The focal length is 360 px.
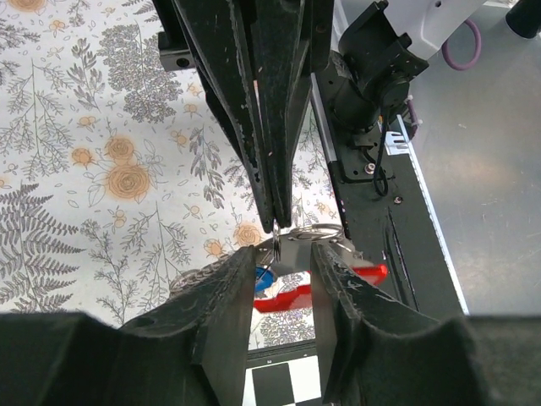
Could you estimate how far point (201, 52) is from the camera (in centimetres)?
11.8

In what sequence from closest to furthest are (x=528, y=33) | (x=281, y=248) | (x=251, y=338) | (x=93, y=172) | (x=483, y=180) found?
(x=281, y=248), (x=251, y=338), (x=93, y=172), (x=483, y=180), (x=528, y=33)

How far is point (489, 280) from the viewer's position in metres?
0.44

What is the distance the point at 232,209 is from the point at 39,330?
0.38 m

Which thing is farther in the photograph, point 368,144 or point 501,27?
point 501,27

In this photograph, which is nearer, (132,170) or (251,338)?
(251,338)

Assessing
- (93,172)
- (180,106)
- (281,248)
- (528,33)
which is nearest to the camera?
(281,248)

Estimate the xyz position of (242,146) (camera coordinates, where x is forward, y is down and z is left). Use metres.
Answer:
(0.127, -0.019, 0.010)

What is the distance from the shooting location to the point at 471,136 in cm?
53.2

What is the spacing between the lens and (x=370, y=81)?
14.76 inches

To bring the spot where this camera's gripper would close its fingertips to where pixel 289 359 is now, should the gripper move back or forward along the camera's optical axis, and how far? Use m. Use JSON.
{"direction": "forward", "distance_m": 0.191}

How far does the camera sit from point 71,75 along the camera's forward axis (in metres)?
0.43

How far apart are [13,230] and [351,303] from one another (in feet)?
1.24

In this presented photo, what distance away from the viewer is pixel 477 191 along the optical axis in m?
0.49

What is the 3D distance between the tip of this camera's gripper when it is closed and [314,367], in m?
0.24

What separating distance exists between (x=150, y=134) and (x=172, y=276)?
0.17 m

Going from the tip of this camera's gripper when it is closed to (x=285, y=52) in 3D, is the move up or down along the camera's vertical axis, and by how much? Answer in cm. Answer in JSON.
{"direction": "up", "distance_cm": 6.9}

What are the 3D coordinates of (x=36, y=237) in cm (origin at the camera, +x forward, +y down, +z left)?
(35.7, 3.3, 22.5)

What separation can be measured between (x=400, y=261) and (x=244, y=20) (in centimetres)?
37.2

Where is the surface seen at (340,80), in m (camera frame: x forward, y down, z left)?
(0.501, -0.169, -0.097)

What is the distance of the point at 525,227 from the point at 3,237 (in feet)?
2.04

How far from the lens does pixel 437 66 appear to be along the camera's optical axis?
0.58 metres

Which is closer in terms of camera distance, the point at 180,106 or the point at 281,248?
the point at 281,248

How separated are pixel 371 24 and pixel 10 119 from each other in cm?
39.3

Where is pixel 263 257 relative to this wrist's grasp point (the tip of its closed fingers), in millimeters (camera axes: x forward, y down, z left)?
(1, 2, 7)

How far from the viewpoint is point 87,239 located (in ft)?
1.20

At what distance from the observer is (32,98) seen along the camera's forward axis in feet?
1.36
